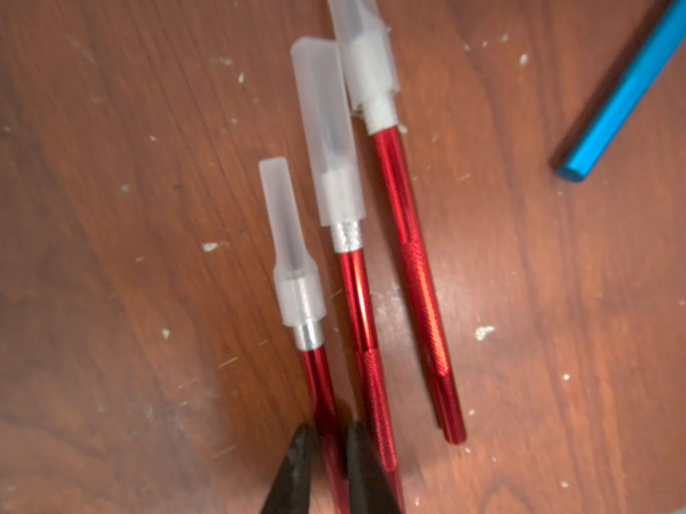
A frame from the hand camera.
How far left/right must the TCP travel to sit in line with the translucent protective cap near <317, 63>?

Left 0.4 centimeters

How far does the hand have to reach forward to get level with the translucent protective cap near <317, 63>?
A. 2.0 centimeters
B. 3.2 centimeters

B

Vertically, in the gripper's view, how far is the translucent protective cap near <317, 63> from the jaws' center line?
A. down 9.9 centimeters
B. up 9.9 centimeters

B

